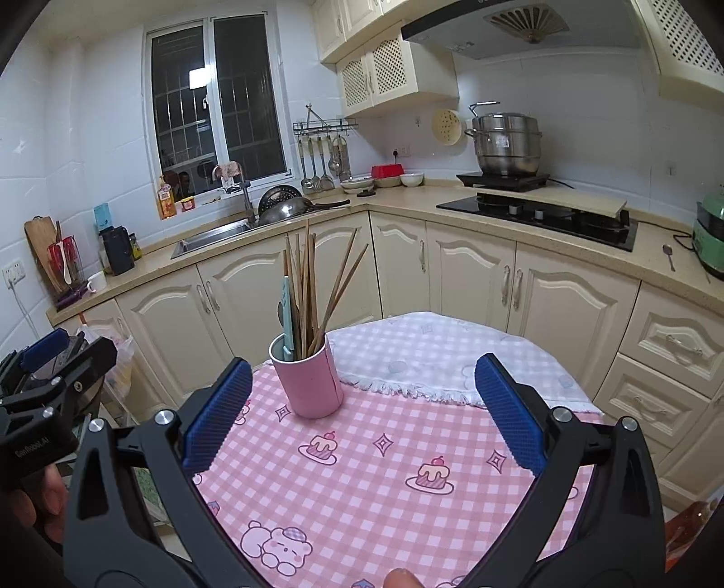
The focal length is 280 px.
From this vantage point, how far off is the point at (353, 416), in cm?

35.7 cm

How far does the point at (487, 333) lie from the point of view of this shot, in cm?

46.4 cm

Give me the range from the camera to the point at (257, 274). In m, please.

1.175 m

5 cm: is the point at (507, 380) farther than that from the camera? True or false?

true

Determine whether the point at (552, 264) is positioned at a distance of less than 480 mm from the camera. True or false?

false

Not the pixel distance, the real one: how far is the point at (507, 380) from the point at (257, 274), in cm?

120.9 cm

